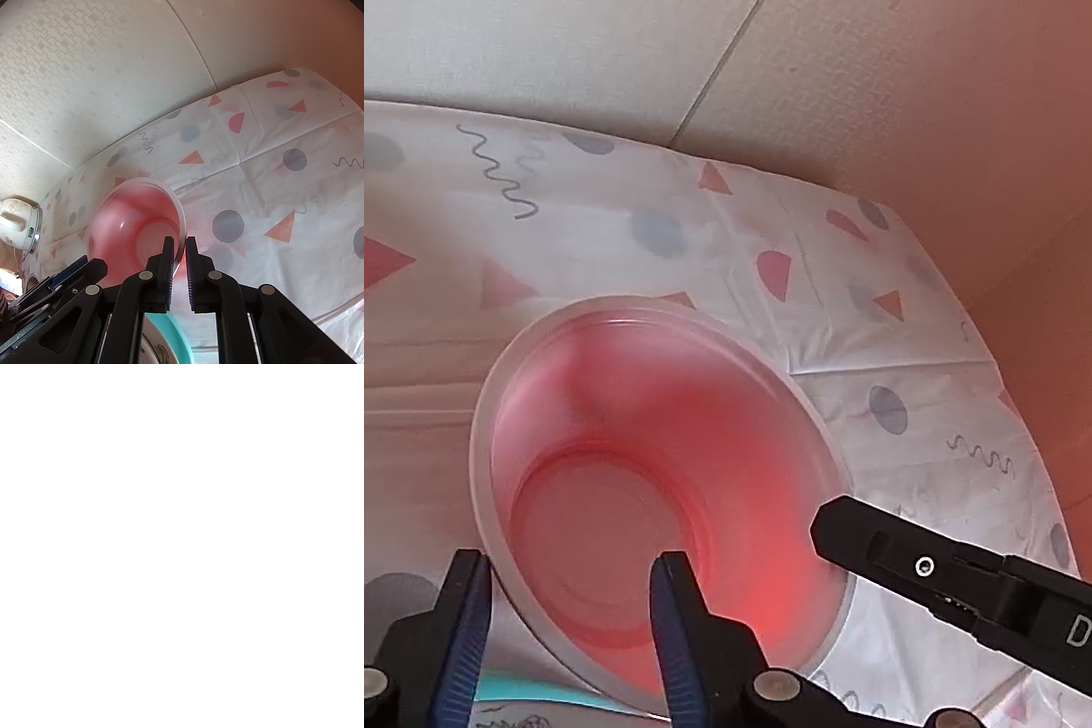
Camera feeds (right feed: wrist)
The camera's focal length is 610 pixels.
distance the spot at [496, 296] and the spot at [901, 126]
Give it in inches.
~16.2 in

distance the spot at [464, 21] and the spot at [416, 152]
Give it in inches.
~3.3 in

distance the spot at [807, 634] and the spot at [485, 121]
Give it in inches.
~10.7 in

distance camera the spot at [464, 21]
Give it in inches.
~10.1 in

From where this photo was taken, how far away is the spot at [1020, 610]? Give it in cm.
~11.0 cm

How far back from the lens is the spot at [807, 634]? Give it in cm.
~15.4 cm

